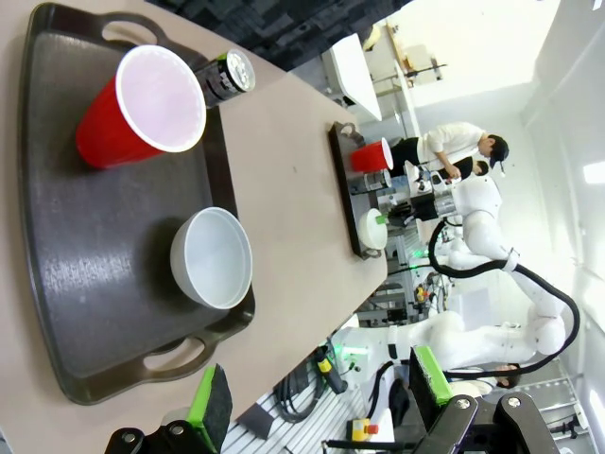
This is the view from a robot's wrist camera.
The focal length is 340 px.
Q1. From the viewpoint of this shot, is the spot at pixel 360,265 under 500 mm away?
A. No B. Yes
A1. A.

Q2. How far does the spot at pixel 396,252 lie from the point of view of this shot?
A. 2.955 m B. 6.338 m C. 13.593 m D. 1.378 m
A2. A.

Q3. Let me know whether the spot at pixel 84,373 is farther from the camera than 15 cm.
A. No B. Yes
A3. B.

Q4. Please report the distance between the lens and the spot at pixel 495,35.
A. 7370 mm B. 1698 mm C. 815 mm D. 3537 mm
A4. D.

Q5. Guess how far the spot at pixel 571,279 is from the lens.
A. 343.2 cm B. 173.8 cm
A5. A.

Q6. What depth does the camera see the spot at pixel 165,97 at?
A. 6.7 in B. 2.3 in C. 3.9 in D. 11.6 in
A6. D.

